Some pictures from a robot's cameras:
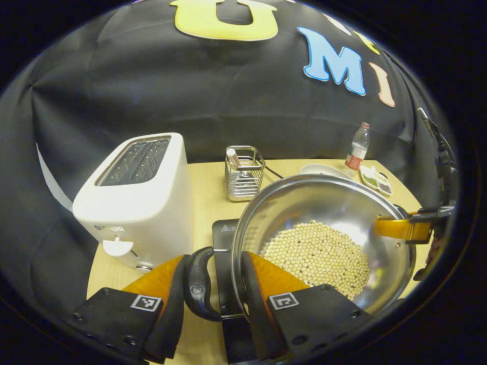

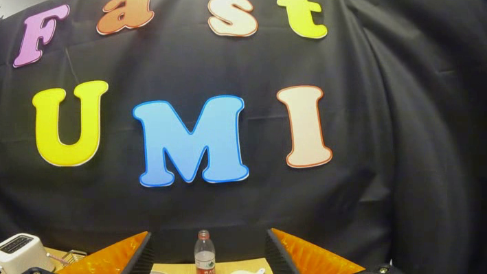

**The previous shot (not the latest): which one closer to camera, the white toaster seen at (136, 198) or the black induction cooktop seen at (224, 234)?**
the white toaster

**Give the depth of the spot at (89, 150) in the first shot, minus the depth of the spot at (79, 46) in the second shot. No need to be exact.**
-0.25 meters

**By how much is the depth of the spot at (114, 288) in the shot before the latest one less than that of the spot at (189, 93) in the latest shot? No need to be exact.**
0.53 meters

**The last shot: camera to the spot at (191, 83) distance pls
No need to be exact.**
0.69 meters

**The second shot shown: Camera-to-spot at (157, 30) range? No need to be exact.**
0.68 meters

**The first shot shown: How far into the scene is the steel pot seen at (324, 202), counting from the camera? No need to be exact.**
0.25 meters

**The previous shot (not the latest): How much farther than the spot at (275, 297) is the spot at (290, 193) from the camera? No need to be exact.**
0.16 meters

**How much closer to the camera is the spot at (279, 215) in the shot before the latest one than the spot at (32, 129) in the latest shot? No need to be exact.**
0.28 meters

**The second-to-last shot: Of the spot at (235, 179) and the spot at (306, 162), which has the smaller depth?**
the spot at (235, 179)

